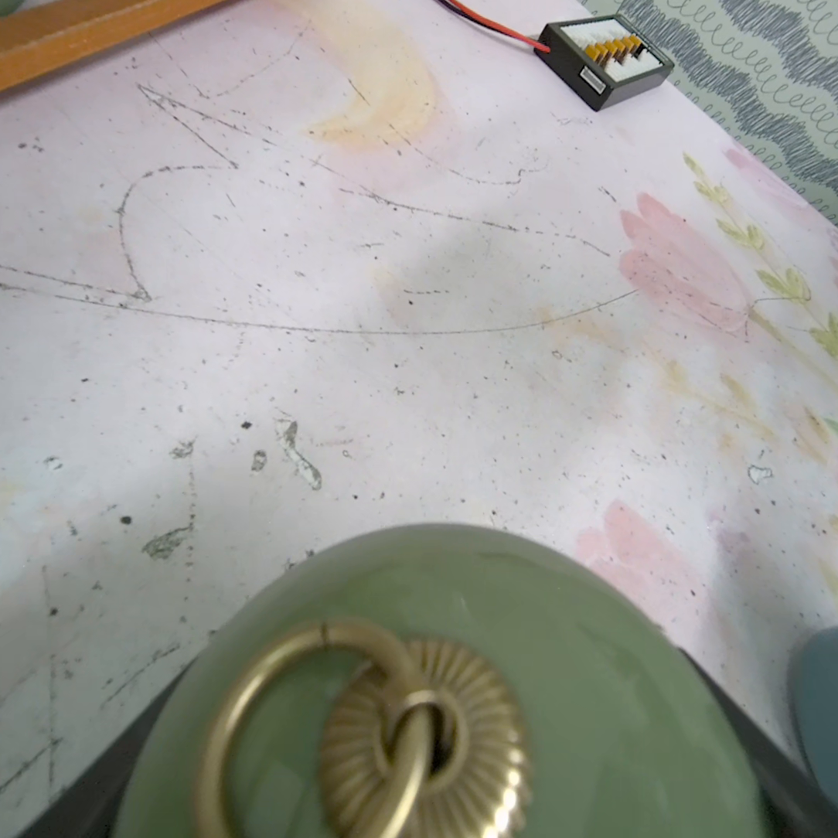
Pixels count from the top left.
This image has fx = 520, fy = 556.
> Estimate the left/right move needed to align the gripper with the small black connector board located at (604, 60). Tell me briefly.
Roughly 127 mm right.
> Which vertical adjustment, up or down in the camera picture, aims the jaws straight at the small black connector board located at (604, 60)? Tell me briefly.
I'd say up.
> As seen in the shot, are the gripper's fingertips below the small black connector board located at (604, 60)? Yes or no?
Yes.
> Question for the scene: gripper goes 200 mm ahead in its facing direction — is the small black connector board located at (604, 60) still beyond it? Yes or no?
yes
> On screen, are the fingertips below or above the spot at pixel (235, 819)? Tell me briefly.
The fingertips appear above the spot at pixel (235, 819) in the photo.
